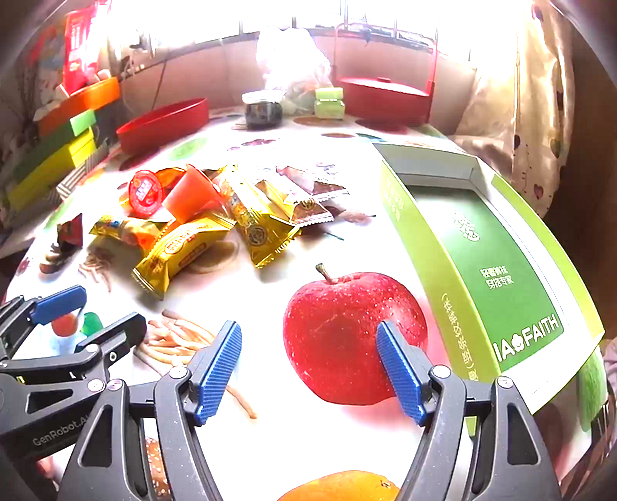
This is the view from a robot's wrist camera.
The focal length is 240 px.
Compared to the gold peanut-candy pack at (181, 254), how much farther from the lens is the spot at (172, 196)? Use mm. 27 mm, approximately.
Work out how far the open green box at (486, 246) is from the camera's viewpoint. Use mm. Roughly 162 mm from the viewpoint.
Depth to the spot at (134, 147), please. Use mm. 325 mm.
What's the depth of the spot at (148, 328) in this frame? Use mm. Approximately 123 mm.
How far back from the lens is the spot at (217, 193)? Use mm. It's about 183 mm away.
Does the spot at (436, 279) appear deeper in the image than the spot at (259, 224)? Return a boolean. false
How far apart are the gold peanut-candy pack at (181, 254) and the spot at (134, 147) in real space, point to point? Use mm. The distance is about 374 mm.
